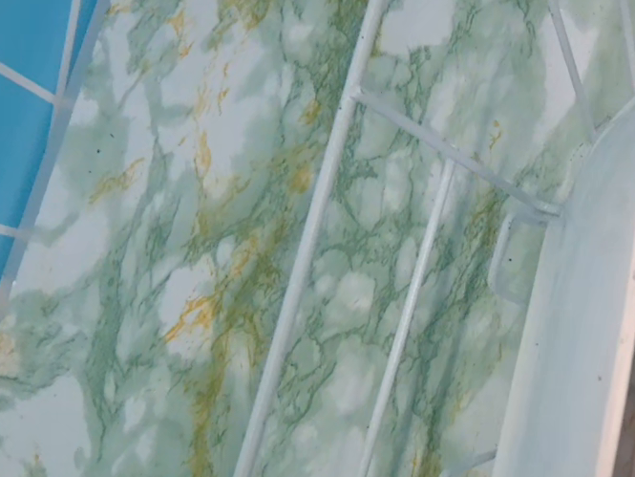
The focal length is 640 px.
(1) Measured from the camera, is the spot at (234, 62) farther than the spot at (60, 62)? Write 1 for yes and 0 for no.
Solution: 0
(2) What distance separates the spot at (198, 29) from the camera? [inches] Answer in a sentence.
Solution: That's 17.3 inches.
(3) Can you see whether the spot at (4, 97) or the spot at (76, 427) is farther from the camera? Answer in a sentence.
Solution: The spot at (4, 97) is farther.
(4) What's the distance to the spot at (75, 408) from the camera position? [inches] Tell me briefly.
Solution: Estimated at 16.8 inches.
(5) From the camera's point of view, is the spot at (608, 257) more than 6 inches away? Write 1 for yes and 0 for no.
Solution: 0
